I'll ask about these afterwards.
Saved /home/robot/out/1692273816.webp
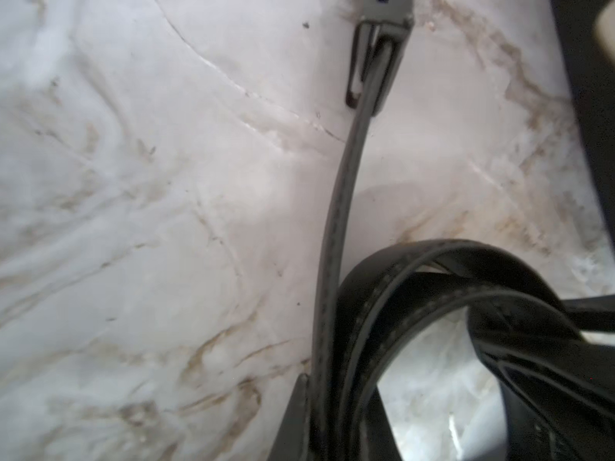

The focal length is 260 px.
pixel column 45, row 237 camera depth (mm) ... 86
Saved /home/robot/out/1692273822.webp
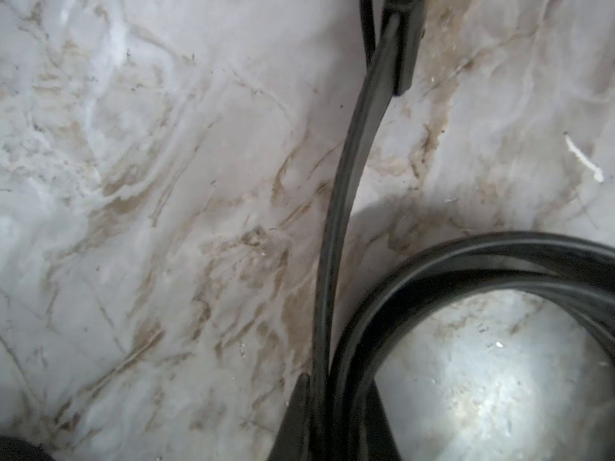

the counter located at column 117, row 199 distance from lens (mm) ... 126
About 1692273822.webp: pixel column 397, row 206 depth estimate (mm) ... 96
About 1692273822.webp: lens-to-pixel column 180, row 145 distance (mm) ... 121
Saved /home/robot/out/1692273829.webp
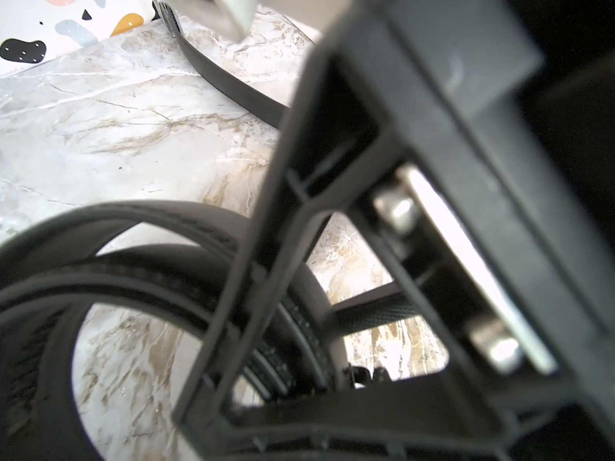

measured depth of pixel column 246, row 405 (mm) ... 71
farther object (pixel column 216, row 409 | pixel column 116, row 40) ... pixel column 116, row 40
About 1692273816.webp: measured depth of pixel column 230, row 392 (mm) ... 89
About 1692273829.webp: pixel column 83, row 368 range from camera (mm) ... 186
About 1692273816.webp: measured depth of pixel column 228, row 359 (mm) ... 90
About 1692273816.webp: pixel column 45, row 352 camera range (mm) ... 82
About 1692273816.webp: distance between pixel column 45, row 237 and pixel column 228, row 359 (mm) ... 68
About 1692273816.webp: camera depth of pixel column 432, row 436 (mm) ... 99
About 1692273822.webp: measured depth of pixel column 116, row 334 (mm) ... 121
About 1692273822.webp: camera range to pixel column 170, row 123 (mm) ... 123
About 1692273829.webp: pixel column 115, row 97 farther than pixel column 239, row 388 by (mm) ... 226
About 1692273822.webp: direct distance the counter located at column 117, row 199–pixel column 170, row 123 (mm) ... 41
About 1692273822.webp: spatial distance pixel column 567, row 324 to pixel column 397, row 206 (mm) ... 67
